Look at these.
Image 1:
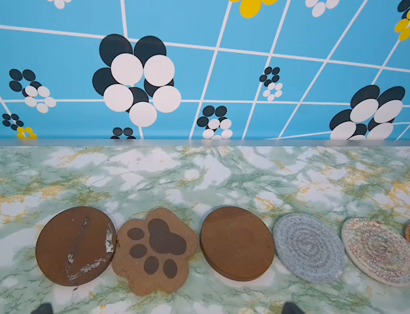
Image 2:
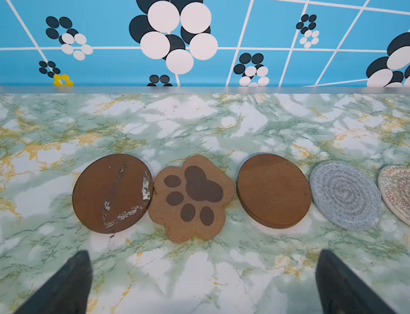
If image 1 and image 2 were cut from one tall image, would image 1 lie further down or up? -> up
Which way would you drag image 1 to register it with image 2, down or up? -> up
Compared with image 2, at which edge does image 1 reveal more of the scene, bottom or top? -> top
